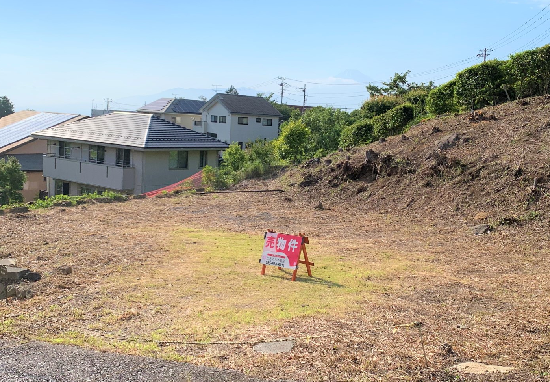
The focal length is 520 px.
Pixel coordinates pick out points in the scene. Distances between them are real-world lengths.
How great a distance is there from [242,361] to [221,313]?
1.59 meters

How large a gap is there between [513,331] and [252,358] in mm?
2707

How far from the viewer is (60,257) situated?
9123mm

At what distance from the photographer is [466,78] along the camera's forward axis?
753 inches

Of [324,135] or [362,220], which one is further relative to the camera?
[324,135]

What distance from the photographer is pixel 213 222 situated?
13.0 meters

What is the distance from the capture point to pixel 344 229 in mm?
12025

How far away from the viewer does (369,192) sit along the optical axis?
50.0ft

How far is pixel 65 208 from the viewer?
1467 centimetres

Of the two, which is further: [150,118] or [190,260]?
[150,118]

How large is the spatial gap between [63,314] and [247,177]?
14.5 metres

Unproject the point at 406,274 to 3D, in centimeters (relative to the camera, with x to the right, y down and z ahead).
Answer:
(201, 128, 792)

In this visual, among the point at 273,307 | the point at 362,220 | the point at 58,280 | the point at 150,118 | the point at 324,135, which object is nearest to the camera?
the point at 273,307

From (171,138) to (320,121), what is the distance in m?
13.3

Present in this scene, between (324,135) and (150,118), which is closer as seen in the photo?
(150,118)

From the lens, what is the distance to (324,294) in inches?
279

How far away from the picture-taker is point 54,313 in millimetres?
6426

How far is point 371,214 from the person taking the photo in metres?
13.7

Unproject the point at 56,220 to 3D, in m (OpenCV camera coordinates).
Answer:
(-5.25, 0.72, 12.81)

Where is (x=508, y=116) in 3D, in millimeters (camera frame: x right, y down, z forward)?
(7298, -2325, 16146)

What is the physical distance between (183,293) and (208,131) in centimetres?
3783

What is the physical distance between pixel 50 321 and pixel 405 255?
19.3 ft

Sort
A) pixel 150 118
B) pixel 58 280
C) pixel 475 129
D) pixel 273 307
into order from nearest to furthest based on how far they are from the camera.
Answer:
pixel 273 307 < pixel 58 280 < pixel 475 129 < pixel 150 118
